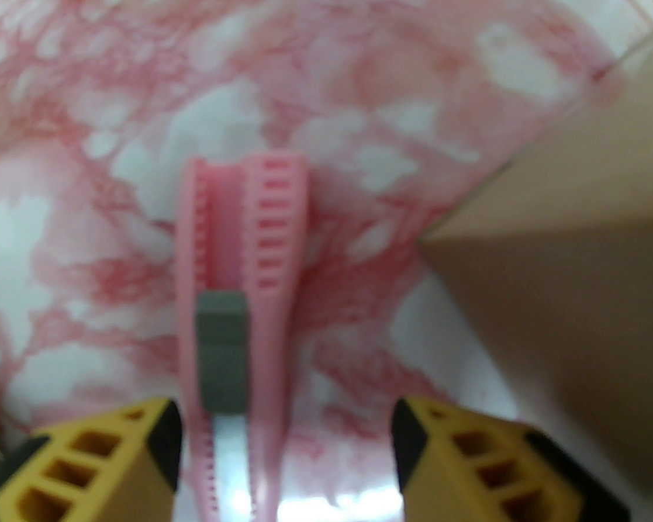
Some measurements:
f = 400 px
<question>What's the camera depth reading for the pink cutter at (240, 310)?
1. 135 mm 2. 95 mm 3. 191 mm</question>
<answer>2.</answer>
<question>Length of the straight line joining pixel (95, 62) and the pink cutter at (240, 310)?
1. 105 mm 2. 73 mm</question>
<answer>1.</answer>
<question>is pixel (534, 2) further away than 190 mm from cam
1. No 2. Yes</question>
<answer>1.</answer>
